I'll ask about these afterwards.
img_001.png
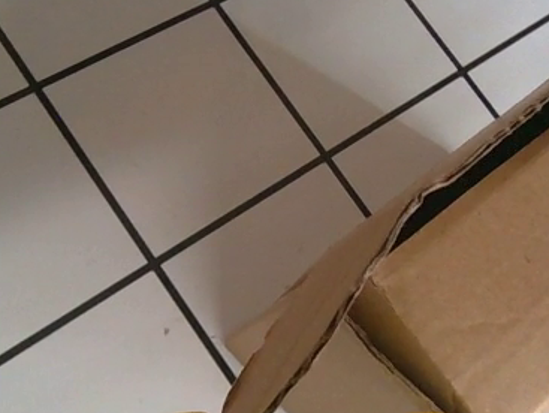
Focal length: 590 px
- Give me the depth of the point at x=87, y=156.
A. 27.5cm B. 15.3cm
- A. 27.5cm
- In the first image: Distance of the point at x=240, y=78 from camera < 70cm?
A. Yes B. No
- A. Yes
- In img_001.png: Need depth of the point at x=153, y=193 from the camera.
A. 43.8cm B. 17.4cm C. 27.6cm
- C. 27.6cm
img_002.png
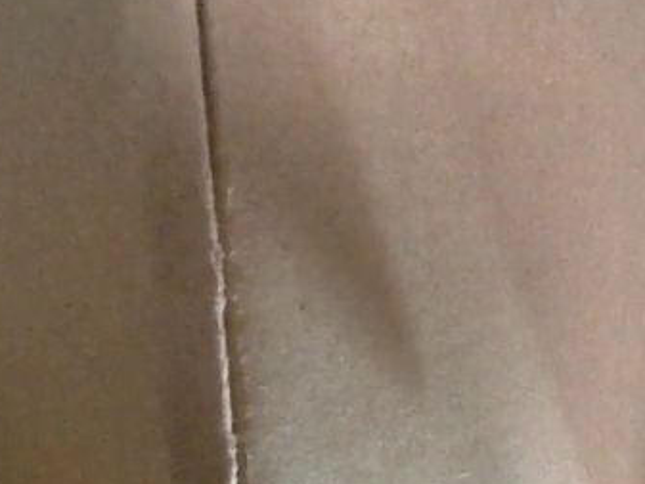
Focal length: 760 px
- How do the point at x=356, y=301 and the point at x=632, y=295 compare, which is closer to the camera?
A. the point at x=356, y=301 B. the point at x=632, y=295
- A. the point at x=356, y=301
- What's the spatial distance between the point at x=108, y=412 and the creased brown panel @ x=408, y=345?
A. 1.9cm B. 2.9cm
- B. 2.9cm
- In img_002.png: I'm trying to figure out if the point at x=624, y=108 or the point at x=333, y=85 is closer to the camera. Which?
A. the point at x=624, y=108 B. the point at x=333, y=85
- B. the point at x=333, y=85
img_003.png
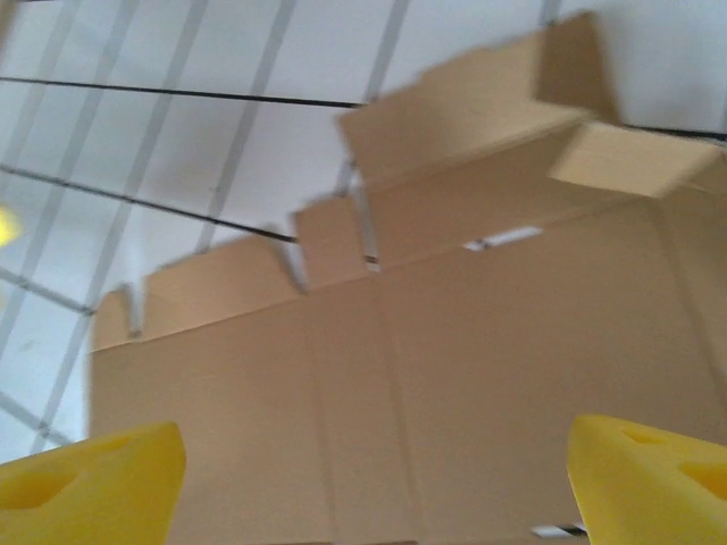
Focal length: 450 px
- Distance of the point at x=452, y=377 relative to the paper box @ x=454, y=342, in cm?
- 1.9cm
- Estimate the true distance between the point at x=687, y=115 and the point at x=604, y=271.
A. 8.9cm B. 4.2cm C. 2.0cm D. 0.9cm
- A. 8.9cm
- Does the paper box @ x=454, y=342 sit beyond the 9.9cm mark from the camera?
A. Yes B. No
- A. Yes
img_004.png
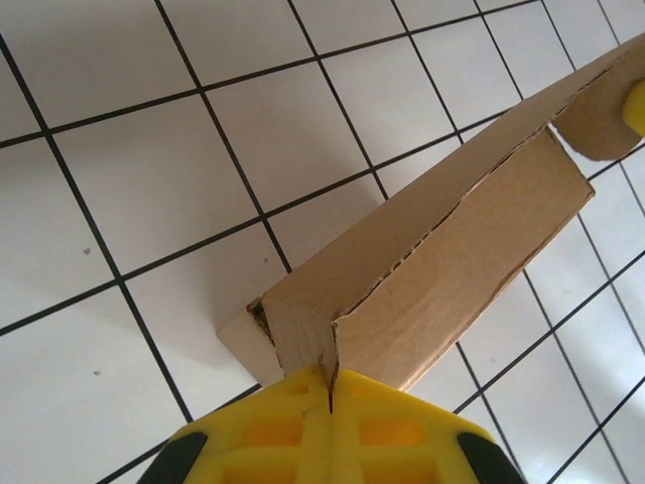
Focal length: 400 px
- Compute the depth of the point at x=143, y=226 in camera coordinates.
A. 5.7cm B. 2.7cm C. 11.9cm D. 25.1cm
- D. 25.1cm
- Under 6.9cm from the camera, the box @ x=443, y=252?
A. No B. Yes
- A. No
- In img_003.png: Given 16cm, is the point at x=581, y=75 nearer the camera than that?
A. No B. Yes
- A. No
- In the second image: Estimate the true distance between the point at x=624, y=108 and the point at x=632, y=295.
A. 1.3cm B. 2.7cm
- B. 2.7cm
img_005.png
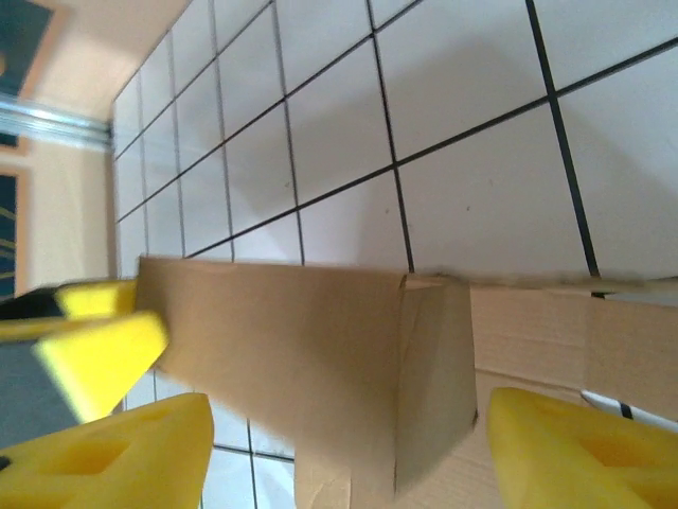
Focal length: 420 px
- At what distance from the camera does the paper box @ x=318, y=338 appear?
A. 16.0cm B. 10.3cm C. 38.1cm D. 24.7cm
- B. 10.3cm
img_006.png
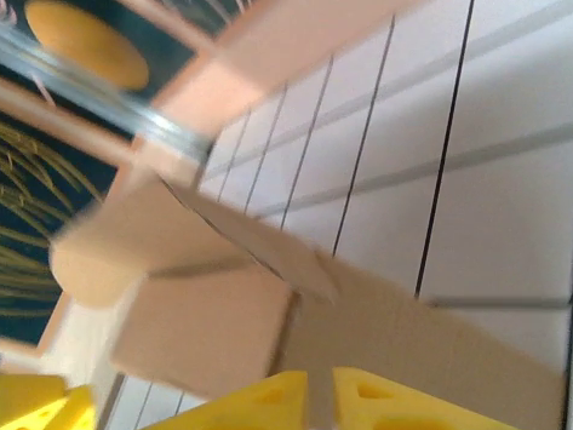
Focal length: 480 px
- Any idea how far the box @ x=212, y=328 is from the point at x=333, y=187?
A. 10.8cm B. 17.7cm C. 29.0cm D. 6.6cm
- C. 29.0cm
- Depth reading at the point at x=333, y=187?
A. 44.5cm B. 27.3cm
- A. 44.5cm
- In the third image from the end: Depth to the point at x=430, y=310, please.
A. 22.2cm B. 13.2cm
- B. 13.2cm
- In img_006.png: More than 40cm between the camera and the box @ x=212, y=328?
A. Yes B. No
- B. No
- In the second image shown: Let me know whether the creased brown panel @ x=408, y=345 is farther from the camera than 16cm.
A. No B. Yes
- A. No
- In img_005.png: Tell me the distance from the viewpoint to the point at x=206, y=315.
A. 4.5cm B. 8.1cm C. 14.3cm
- C. 14.3cm
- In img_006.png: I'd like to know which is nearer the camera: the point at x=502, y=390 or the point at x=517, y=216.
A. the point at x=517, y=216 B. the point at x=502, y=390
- B. the point at x=502, y=390
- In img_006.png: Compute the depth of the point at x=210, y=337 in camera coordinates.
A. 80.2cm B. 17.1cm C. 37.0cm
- B. 17.1cm
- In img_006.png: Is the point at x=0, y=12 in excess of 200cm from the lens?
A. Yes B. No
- B. No
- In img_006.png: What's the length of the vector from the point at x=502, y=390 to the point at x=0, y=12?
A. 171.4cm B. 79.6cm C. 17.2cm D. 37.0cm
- B. 79.6cm
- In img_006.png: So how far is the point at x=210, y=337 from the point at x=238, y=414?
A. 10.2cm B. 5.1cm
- A. 10.2cm
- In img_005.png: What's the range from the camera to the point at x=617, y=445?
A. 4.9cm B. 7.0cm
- B. 7.0cm
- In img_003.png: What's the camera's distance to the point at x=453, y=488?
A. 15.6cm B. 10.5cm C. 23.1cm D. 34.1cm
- C. 23.1cm
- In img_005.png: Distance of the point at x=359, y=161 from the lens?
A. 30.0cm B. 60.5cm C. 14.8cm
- A. 30.0cm
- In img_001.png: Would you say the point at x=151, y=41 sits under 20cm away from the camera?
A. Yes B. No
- B. No
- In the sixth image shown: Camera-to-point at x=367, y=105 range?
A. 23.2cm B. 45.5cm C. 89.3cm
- B. 45.5cm
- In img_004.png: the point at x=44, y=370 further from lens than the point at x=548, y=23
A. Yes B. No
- B. No
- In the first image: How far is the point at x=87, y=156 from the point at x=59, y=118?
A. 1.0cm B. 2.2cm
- B. 2.2cm
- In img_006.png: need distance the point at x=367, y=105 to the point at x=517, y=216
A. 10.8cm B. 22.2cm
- B. 22.2cm
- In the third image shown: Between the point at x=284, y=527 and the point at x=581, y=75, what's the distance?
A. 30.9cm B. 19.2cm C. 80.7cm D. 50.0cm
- A. 30.9cm
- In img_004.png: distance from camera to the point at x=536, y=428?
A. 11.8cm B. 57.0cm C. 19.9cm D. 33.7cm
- D. 33.7cm
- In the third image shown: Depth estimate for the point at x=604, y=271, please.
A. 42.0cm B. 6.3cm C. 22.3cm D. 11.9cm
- C. 22.3cm
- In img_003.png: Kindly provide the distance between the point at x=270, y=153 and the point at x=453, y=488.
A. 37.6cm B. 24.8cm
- B. 24.8cm
